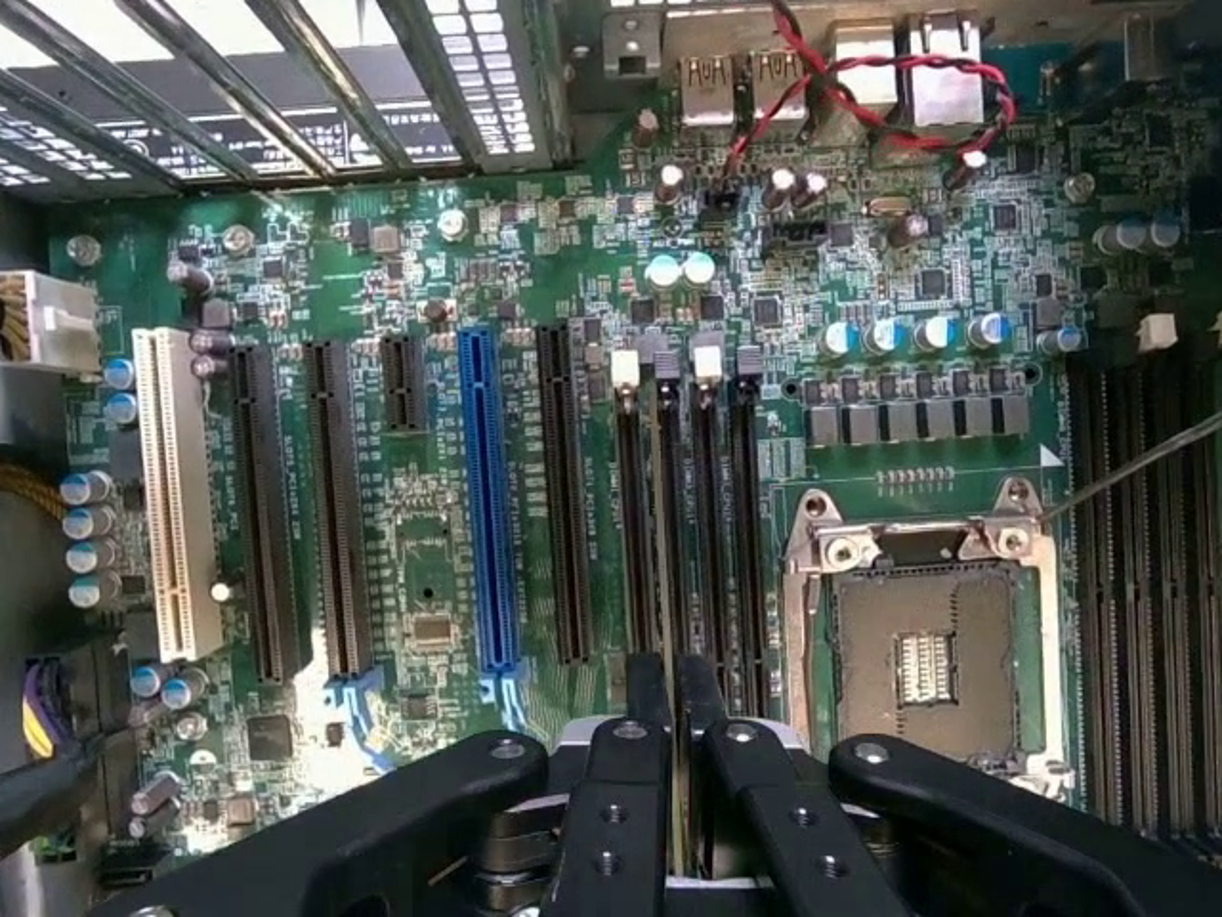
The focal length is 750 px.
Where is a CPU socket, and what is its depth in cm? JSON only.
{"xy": [928, 650], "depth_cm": 20.8}
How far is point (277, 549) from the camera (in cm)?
20.3
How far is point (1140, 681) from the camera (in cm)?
20.7
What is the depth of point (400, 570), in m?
0.208
